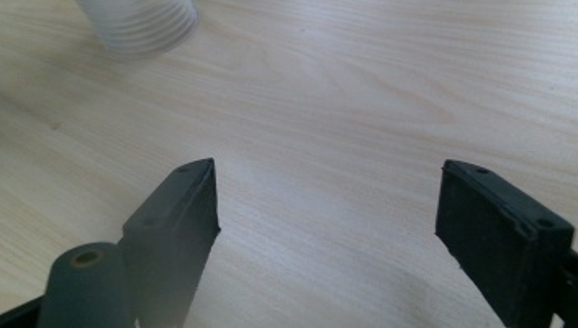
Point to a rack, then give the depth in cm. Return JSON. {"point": null, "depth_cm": null}
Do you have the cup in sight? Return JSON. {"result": true}
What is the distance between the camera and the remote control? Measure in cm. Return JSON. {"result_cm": null}
